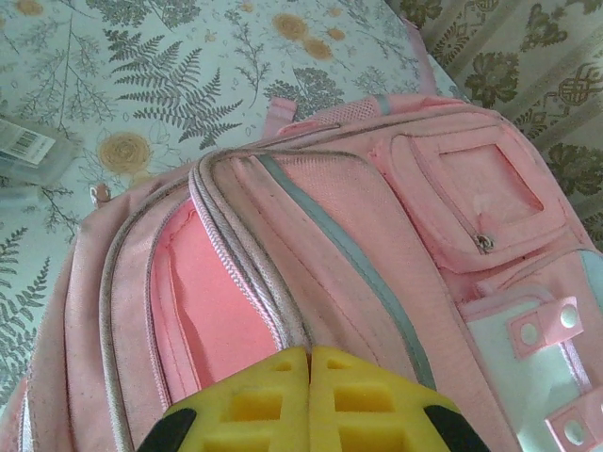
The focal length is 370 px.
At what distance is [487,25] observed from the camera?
419 mm

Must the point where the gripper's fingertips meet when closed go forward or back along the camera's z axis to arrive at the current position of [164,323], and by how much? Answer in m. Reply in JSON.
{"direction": "forward", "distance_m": 0.070}

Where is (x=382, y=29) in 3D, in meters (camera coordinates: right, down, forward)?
(0.097, -0.245, 0.455)

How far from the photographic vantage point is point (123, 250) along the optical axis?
18.1 centimetres

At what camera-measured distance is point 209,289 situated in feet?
0.553

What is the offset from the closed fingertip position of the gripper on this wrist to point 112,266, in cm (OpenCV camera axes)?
(-9.4, -1.6, 8.4)

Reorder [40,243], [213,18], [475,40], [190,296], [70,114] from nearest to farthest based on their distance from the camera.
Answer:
[190,296]
[40,243]
[70,114]
[213,18]
[475,40]

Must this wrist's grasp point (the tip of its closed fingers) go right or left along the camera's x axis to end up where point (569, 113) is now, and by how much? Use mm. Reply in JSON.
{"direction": "right", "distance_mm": 285}

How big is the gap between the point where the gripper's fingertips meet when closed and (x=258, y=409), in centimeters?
2.3

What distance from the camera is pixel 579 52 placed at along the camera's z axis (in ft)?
1.190

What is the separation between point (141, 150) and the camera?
1.021 ft

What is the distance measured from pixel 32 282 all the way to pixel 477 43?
0.508 metres

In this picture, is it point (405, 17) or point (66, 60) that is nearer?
point (66, 60)

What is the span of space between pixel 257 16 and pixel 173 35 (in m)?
0.099

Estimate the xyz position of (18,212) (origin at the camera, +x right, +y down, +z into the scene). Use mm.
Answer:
(-210, -10, 267)

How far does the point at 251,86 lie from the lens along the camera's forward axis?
0.368 meters

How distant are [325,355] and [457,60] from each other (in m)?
0.491

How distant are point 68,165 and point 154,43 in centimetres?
15.2

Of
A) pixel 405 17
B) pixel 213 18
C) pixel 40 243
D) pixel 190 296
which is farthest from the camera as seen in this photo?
pixel 405 17

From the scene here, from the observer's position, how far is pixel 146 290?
0.168 metres

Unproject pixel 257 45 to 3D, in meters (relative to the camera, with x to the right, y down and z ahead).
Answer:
(-0.050, -0.192, 0.391)

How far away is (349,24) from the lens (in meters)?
0.443

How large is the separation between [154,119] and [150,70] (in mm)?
56

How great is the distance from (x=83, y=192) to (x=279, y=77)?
0.218 m

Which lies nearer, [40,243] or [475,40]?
[40,243]

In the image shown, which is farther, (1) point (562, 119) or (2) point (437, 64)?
(2) point (437, 64)

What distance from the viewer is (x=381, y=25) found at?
458mm
